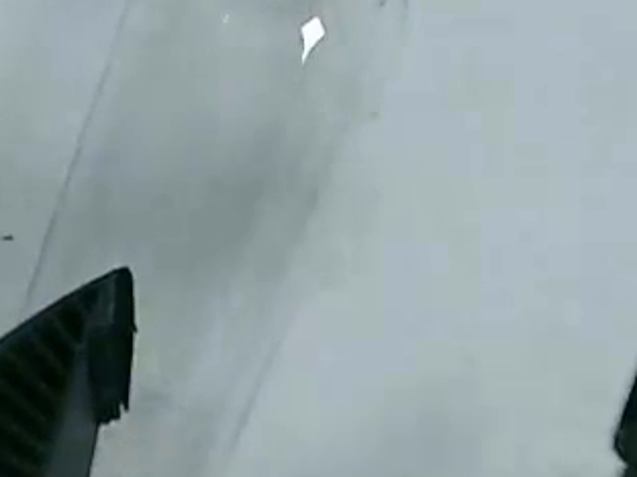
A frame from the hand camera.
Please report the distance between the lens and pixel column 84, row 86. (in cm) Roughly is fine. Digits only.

17

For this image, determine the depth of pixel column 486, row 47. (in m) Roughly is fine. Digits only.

0.18

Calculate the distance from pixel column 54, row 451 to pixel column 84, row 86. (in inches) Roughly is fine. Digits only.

3

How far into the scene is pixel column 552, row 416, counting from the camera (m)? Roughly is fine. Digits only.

0.20

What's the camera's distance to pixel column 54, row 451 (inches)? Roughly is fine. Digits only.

4

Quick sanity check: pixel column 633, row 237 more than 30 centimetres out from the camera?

no

